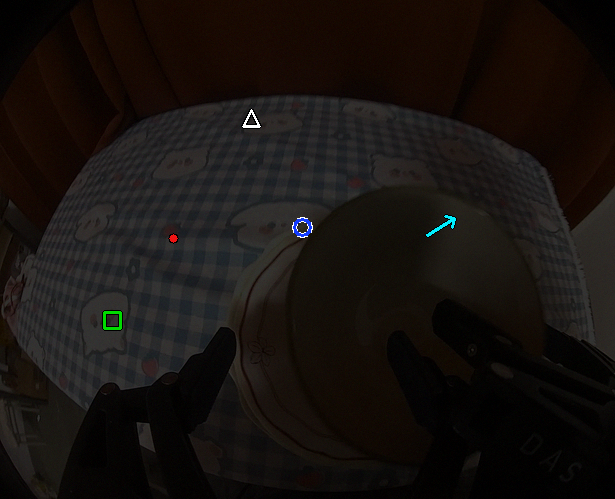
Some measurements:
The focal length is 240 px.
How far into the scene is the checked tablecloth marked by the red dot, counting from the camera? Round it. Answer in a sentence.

In camera coordinates, the checked tablecloth marked by the red dot has a depth of 24 centimetres.

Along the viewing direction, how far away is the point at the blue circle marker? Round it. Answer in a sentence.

The point at the blue circle marker appears at a camera distance of 21 centimetres.

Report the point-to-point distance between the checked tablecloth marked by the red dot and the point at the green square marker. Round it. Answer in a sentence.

Measured point to point, the checked tablecloth marked by the red dot and the point at the green square marker are 13 centimetres apart.

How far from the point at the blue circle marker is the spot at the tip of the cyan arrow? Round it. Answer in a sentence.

The Euclidean distance from the spot at the tip of the cyan arrow to the point at the blue circle marker measures 13 centimetres.

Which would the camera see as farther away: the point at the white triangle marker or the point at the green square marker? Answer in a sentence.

Measured from the camera, the farther of the point at the white triangle marker and the point at the green square marker is the point at the white triangle marker.

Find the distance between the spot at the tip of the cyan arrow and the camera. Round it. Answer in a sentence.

The z-distance from the camera to the spot at the tip of the cyan arrow is 11 centimetres.

